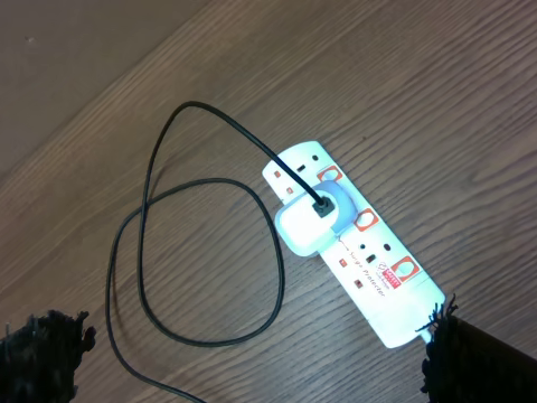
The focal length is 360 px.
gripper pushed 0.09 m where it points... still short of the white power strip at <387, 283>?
Yes.

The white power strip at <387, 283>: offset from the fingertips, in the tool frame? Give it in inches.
right by 4.3, down by 4.9, forward by 7.2

